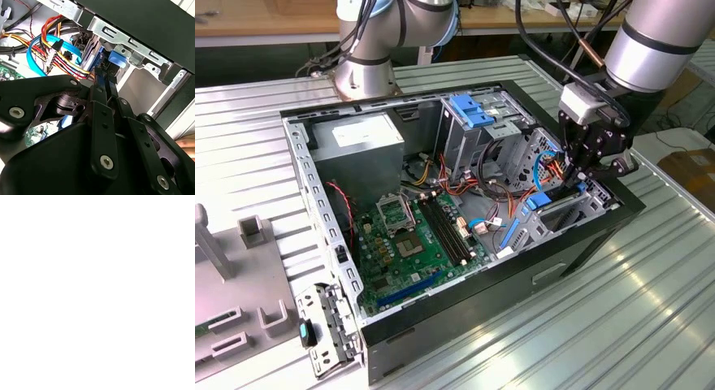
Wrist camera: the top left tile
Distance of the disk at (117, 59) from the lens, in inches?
6.1in
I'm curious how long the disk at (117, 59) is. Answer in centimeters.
1.7cm
